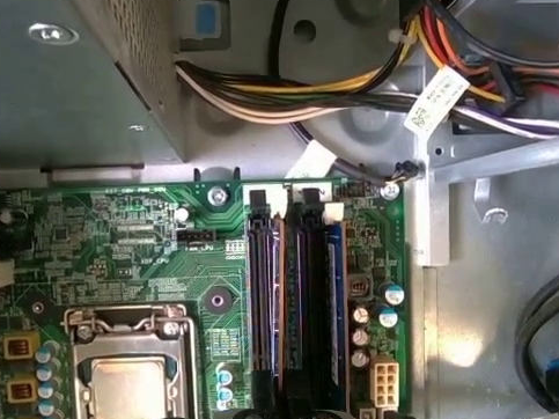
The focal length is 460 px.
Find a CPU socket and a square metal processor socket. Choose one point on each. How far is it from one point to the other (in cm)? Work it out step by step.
CPU socket: pixel (134, 362), depth: about 18.8 cm
Square metal processor socket: pixel (130, 389), depth: about 18.9 cm
Offset in the image plane: about 1.1 cm
Depth offset = 18.9 - 18.8 = 0.1 cm
Total distance = sqrt(offset in the image plane^2 + depth offset^2) = sqrt(1.1^2 + 0.1^2) = 1.1 cm
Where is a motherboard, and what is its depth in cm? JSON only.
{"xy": [48, 322], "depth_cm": 19.0}
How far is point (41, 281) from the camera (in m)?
0.189
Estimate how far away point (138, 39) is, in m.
0.094
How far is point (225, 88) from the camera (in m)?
0.178
